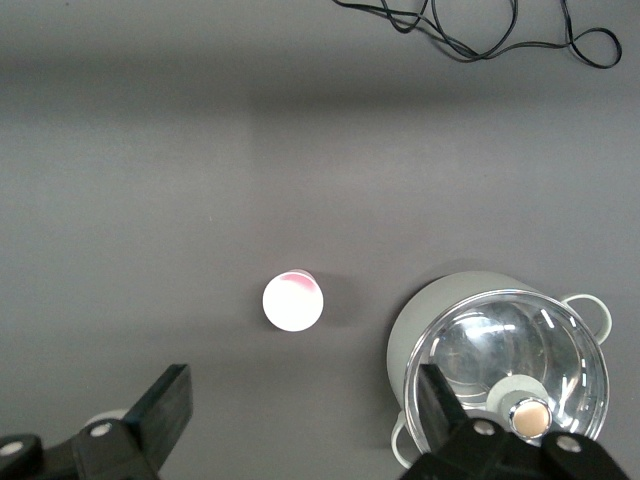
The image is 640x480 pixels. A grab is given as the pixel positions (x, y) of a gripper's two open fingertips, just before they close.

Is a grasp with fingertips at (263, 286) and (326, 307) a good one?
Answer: Yes

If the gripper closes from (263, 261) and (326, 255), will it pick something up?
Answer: No

